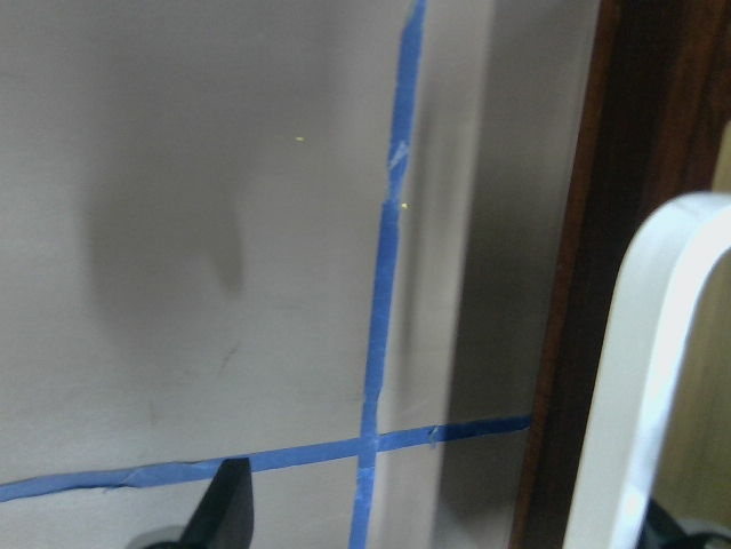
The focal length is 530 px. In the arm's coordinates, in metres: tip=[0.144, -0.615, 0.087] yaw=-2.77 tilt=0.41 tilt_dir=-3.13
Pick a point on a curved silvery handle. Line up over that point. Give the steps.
Curved silvery handle: pixel (674, 252)
Spot straight below the gripper: (317, 353)
Gap right in the picture: about 0.063 m
Gap up in the picture: about 0.066 m
Picture right, in the arm's axes = (cos(yaw), sin(yaw)) = (cos(-2.77), sin(-2.77)) = (-0.932, -0.363)
Picture up, in the arm's axes = (-sin(yaw), cos(yaw)) = (0.363, -0.932)
Move = gap right * picture right + gap up * picture up = 0.063 * (-0.932, -0.363) + 0.066 * (0.363, -0.932) = (-0.035, -0.084) m
Goal = tip + move = (0.144, -0.615) + (-0.035, -0.084) = (0.109, -0.699) m
Length of the move = sqrt((-0.035)^2 + (-0.084)^2) = 0.091 m
Lined up before moving (within 0.02 m)? 0.091 >= 0.02, so no
